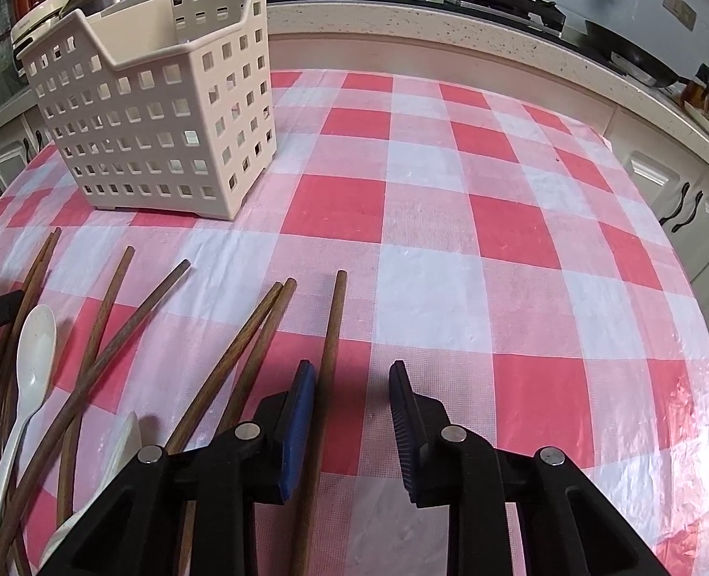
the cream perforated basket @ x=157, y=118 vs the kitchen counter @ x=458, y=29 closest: the cream perforated basket
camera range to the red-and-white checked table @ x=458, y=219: 18.9 centimeters
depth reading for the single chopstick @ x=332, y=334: 14.3 centimeters
